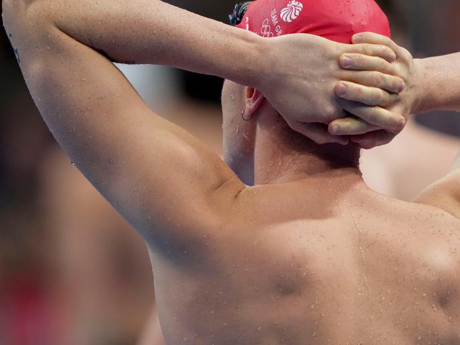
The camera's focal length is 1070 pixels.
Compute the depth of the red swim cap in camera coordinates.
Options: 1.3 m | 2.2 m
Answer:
1.3 m
